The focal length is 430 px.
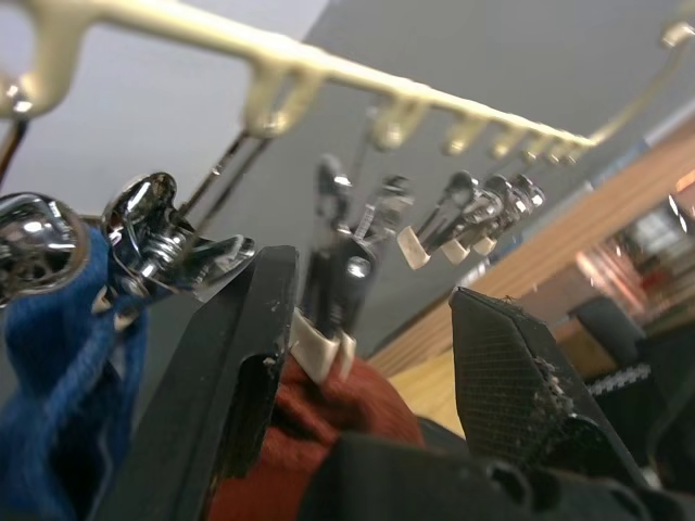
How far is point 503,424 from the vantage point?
0.075 m

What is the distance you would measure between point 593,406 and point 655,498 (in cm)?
1.5

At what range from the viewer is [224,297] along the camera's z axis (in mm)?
75

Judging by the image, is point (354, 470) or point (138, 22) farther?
point (138, 22)

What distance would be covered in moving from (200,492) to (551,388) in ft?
0.177

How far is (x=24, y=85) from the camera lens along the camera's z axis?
0.090m

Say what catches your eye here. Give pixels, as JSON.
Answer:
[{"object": "clip", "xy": [331, 217]}]

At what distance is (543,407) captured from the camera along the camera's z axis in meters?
0.068

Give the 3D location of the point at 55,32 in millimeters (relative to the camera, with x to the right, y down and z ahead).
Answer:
(-57, -44, 82)

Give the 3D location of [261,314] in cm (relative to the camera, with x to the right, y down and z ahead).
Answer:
(-1.4, 0.9, 7.1)

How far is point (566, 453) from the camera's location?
64 mm

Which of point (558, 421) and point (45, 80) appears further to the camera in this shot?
point (45, 80)

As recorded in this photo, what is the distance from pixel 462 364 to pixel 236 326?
0.171ft

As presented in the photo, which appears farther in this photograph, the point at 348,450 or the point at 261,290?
the point at 261,290

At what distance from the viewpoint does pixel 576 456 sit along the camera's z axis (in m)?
0.064

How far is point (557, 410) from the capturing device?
65 millimetres

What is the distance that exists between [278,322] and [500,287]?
2.112 ft

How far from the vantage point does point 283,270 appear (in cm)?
8.3
